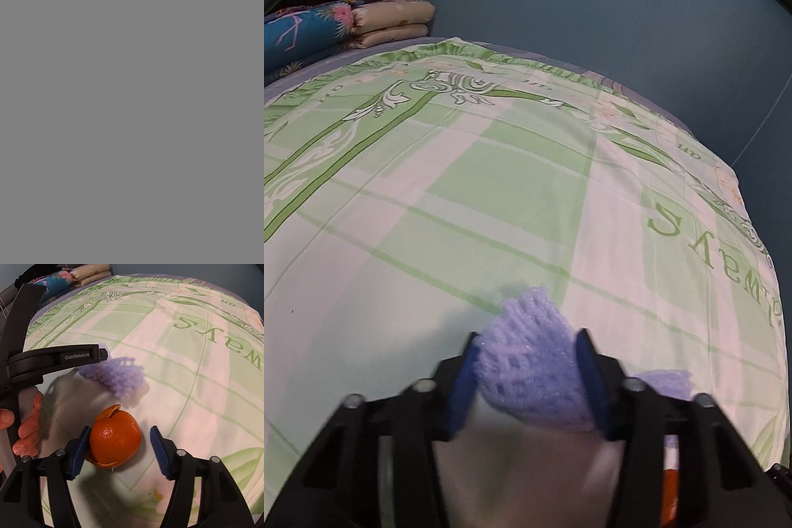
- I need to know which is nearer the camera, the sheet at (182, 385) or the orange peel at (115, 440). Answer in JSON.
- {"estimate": "orange peel"}
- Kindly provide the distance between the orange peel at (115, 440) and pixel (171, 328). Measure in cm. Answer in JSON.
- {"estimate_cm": 23}
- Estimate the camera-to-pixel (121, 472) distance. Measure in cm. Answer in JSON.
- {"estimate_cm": 11}
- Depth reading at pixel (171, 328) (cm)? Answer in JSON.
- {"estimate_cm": 22}
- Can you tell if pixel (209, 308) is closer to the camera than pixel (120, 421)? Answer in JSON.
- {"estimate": false}
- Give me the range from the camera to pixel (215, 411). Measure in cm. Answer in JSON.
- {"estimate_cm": 13}
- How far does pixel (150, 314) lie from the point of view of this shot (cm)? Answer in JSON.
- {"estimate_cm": 26}
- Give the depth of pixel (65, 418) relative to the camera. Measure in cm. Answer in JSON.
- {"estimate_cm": 15}
